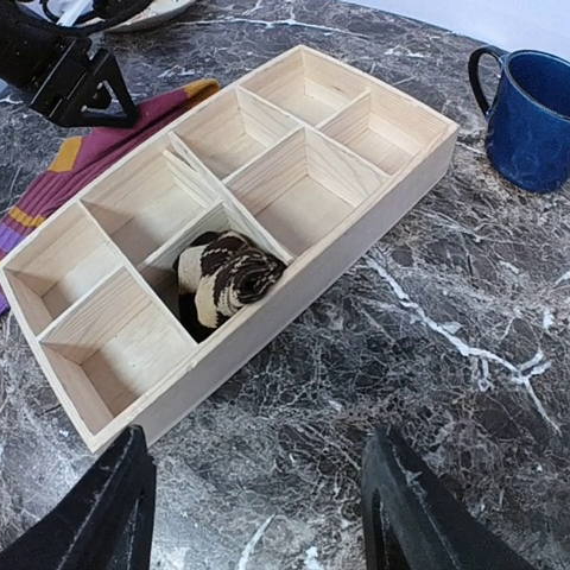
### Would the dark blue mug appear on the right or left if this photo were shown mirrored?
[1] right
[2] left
2

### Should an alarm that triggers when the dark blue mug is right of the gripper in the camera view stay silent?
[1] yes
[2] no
2

